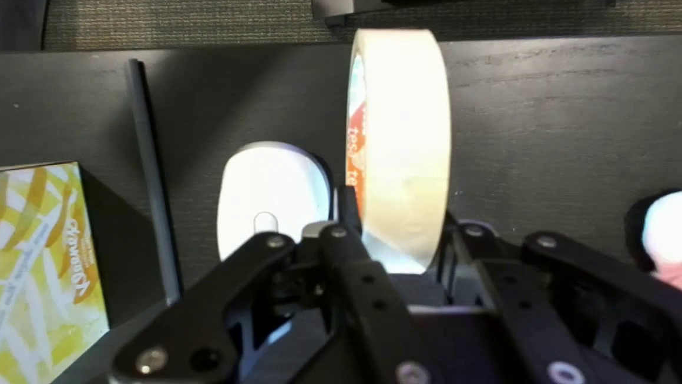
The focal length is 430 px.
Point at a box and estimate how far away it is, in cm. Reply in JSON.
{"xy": [18, 267], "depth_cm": 21.1}
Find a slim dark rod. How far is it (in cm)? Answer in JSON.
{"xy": [151, 177], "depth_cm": 26.0}
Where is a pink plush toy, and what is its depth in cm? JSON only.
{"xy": [665, 231], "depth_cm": 22.2}
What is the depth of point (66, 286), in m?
0.243
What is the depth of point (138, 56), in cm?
25.7
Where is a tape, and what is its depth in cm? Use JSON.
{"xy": [405, 124], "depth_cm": 13.7}
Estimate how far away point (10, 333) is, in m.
0.202
